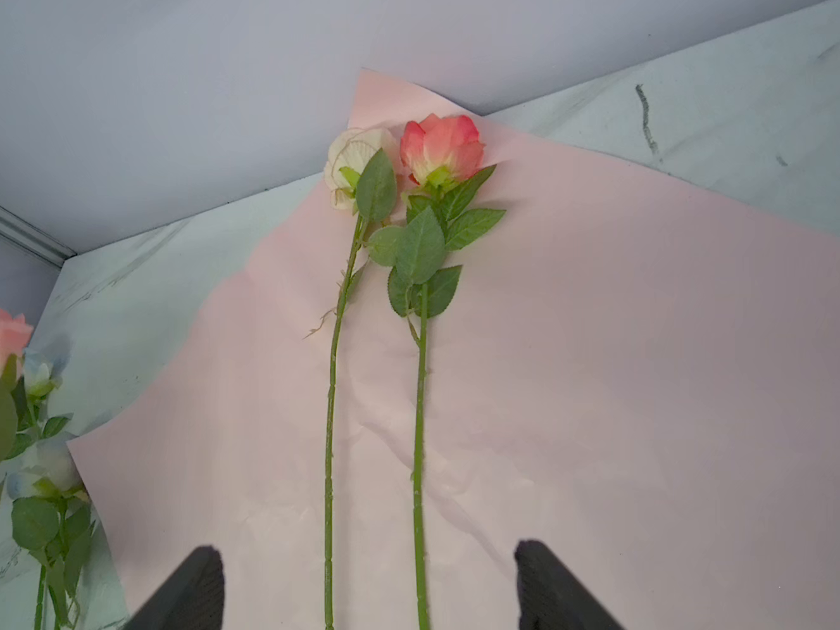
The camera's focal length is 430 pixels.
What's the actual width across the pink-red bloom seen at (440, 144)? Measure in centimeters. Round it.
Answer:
The pink-red bloom seen at (440, 144): about 6 cm.
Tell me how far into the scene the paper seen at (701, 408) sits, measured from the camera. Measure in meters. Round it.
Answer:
Roughly 0.24 m.
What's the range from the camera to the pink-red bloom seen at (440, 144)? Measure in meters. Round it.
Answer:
The depth is 0.34 m.
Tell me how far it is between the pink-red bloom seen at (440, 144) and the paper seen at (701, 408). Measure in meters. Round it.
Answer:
That's roughly 0.24 m.
